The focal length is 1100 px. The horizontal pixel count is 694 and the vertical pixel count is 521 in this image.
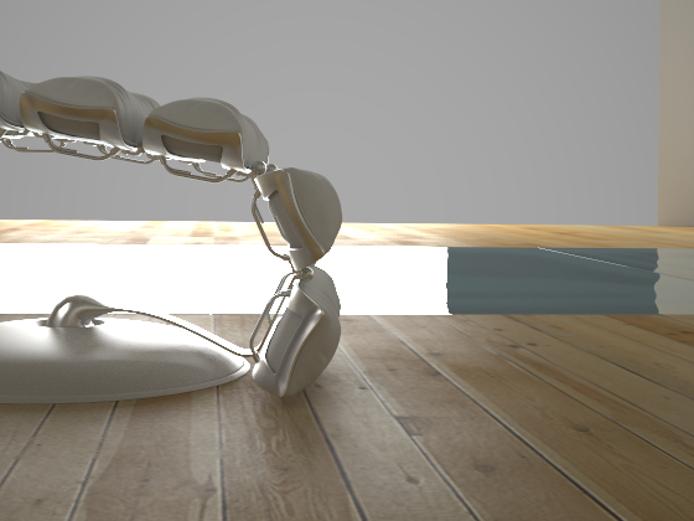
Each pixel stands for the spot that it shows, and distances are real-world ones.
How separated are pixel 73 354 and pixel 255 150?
40cm

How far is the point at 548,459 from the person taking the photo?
3.81 ft

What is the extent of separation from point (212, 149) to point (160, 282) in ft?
5.49

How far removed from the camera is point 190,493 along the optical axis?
1.01m

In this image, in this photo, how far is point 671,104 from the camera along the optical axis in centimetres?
764

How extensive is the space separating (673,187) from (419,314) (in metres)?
5.73

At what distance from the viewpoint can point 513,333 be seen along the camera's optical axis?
2.12 meters

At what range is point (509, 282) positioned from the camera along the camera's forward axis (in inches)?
125

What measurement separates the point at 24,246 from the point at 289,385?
3.33 metres

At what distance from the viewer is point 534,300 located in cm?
269

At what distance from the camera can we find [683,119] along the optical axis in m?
7.65

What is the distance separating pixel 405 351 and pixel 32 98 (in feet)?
2.60

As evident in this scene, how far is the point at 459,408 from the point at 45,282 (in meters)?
1.83

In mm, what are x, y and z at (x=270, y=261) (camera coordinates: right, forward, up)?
(-268, 3854, -1)

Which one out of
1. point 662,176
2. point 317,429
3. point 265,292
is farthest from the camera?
point 662,176

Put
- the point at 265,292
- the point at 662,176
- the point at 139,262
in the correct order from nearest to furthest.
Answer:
the point at 265,292 < the point at 139,262 < the point at 662,176

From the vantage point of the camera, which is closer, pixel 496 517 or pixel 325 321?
pixel 496 517

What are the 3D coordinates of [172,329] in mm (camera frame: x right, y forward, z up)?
(-269, 1701, -105)

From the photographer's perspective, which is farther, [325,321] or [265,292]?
[265,292]

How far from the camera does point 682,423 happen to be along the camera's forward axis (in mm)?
1347

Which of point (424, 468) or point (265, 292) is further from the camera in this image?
point (265, 292)

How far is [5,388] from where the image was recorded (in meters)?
1.41

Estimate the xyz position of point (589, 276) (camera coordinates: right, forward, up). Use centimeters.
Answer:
(75, 344, -5)
